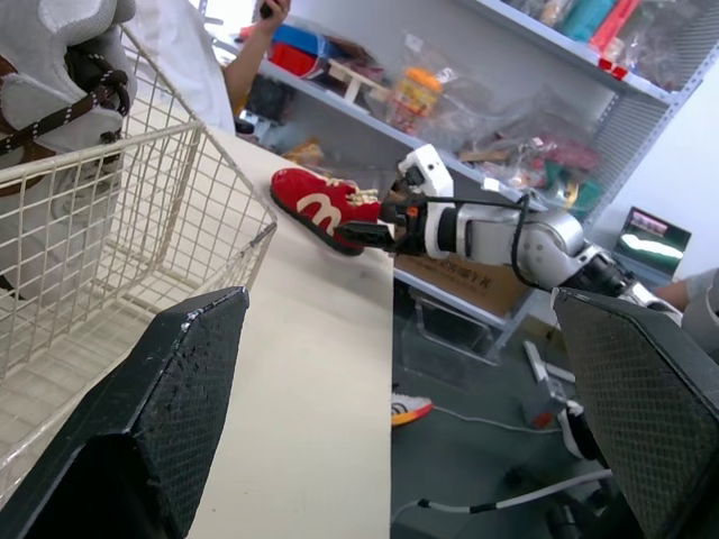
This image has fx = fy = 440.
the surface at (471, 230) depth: 46.2 centimetres
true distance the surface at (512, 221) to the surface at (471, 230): 4.5 centimetres
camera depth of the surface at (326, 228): 53.8 centimetres
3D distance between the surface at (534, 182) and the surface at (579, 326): 155.1 centimetres
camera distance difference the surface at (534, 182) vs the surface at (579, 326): 141.7 centimetres
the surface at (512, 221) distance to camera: 43.3 centimetres
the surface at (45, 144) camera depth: 17.7 centimetres
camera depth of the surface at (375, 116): 149.6 centimetres
